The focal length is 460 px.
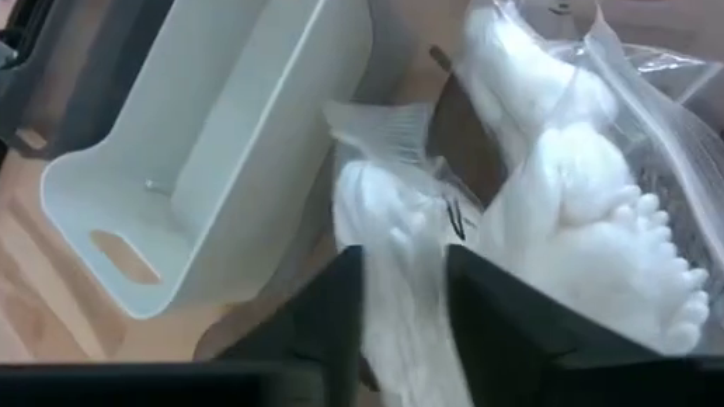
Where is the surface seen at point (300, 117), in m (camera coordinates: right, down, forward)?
(-0.025, -0.036, 0.190)

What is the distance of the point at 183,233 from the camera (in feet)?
0.984

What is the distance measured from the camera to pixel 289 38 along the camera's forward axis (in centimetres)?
29.1

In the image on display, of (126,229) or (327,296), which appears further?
(126,229)

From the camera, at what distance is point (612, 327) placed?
0.364 feet

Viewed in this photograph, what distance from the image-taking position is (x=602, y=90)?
124 millimetres

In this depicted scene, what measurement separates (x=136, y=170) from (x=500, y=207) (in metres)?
0.245

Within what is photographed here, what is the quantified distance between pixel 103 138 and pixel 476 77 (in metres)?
0.224

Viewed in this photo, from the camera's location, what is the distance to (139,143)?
11.38 inches

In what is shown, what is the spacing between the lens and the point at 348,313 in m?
0.080

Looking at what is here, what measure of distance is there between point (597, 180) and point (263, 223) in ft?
0.445

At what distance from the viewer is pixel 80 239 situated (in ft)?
0.778

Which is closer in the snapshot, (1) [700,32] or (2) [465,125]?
(1) [700,32]

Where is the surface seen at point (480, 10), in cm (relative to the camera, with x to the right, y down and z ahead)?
(4.4, -7.2, 16.8)

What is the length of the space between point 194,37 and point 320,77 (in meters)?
0.139

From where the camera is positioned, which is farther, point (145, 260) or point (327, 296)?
point (145, 260)

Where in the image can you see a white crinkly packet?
(393, 239)

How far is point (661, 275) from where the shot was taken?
0.105m
